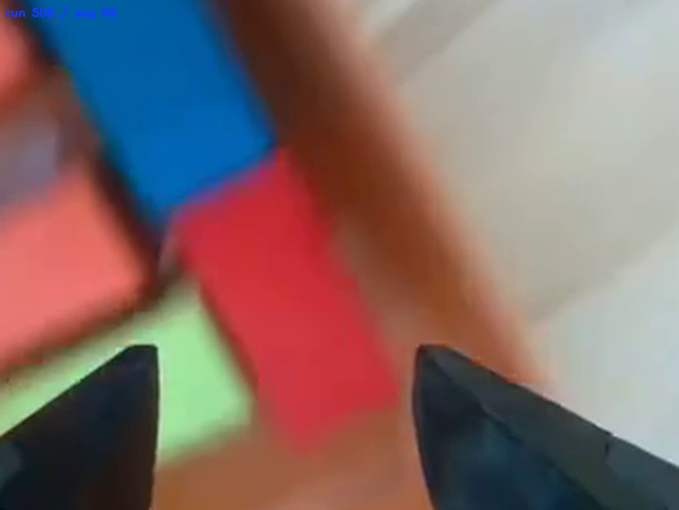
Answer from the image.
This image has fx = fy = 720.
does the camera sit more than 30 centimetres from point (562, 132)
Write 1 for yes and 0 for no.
0
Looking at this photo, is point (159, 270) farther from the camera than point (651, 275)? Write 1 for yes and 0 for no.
0
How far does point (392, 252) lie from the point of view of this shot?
19 centimetres
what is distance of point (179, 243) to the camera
16 centimetres
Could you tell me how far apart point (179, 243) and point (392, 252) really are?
6 centimetres
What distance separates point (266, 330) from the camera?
17 centimetres
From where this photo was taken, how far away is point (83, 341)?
16 centimetres
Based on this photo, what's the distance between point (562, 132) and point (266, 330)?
9 centimetres
